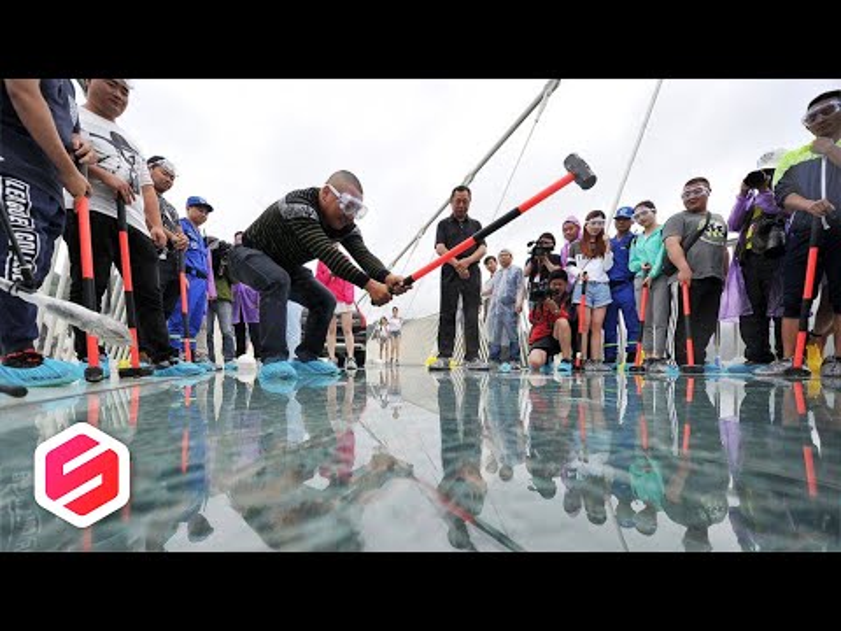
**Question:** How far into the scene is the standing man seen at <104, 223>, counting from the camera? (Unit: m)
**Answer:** 3.10m

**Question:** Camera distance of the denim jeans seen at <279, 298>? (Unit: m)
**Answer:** 3.27m

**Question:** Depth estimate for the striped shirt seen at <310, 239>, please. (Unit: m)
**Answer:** 3.15m

